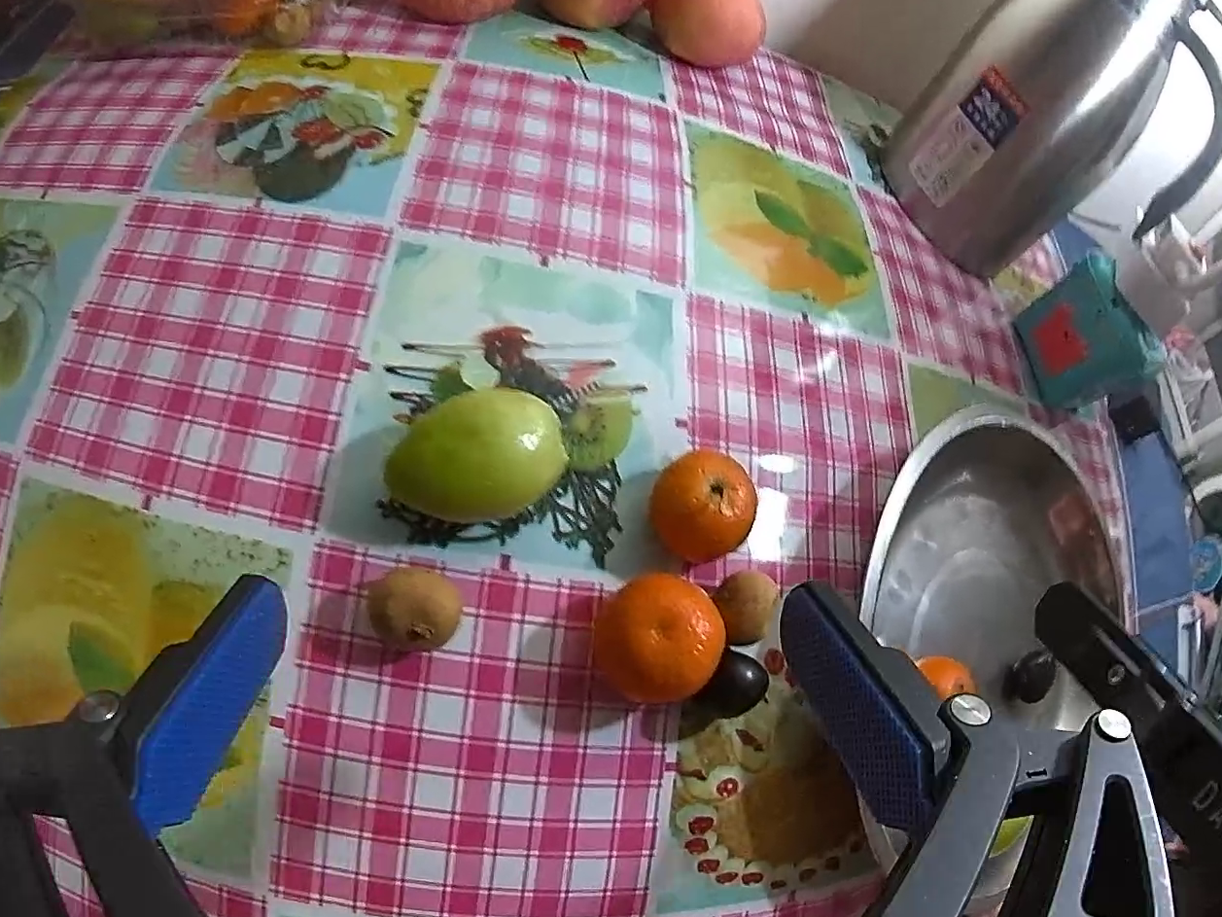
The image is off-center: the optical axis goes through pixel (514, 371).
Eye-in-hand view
What translation vector, in centimetres, points from the camera to the small kiwi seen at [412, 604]? Axes: x forward, y left, z up. Answer: (15.8, 3.2, -5.6)
